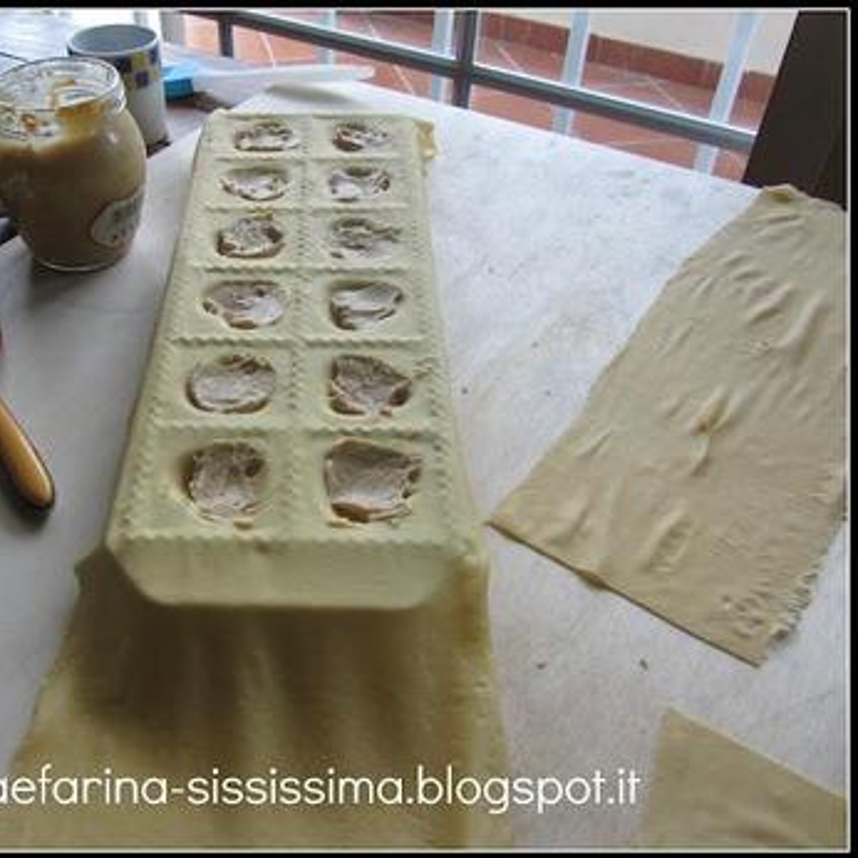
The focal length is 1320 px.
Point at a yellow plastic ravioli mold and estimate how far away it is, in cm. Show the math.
Position in the image: (296, 380)
Edges: (281, 603), (316, 117)
Size in the image = sqrt((316 - 281)**2 + (603 - 117)**2) = 487 px
Physical size ~ 19.0 cm
Depth = focal length * physical size / size in the image = 1320 * 19.0 / 487 = 51.5 cm
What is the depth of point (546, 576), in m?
0.49
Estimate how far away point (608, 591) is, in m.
0.48
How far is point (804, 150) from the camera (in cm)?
74.5
